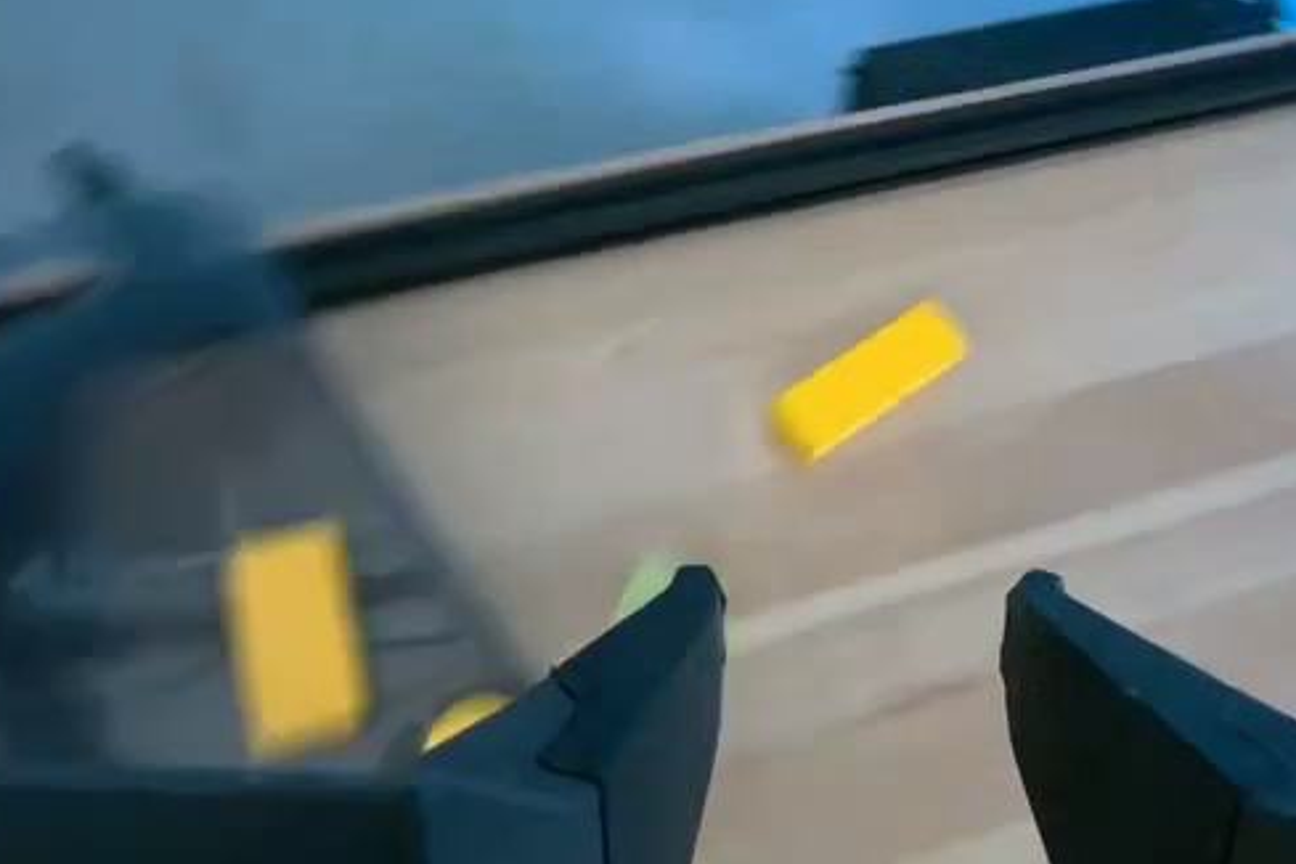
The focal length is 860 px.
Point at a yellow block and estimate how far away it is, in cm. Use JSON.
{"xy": [867, 380], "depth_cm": 31.4}
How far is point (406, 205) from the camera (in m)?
0.31
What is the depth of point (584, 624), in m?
0.29
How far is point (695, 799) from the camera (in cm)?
8.9
